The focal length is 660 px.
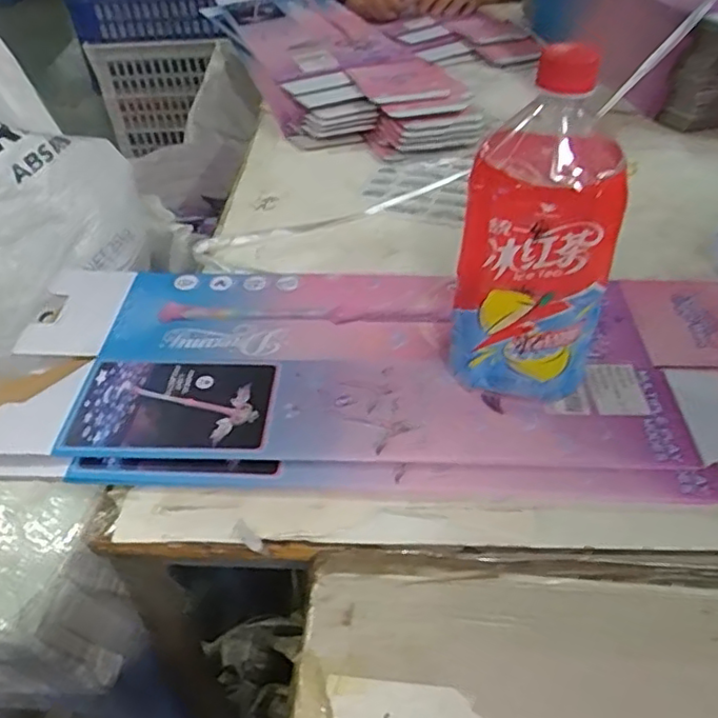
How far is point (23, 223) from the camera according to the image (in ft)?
2.521

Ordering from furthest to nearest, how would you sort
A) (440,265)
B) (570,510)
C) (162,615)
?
(440,265) > (162,615) > (570,510)

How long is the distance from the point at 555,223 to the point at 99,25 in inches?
96.30

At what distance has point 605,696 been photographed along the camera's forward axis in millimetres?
331

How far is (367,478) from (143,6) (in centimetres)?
238.4

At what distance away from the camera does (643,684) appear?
33.4 centimetres

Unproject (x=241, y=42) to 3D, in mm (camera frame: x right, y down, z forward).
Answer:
(-189, -510, 1069)

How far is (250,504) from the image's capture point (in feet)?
1.355

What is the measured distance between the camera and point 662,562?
15.25 inches

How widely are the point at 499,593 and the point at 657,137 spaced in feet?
2.350

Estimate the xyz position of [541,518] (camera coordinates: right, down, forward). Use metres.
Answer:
(0.112, 0.098, 0.407)

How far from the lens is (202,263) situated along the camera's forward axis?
2.013 feet

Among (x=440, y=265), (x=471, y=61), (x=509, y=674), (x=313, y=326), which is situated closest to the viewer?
(x=509, y=674)

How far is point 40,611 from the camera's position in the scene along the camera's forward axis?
22.12 inches

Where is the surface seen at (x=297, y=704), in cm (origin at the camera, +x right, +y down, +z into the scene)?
(-3.1, 17.5, 33.5)

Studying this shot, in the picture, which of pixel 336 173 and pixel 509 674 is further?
pixel 336 173

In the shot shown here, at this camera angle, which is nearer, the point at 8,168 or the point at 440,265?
the point at 440,265

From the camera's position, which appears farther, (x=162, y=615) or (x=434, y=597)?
(x=162, y=615)

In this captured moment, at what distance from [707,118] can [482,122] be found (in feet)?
1.030

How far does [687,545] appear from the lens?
0.393 m

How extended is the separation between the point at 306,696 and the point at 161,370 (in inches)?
10.04

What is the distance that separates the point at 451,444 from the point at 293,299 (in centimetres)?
19.4

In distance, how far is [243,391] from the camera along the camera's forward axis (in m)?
0.468
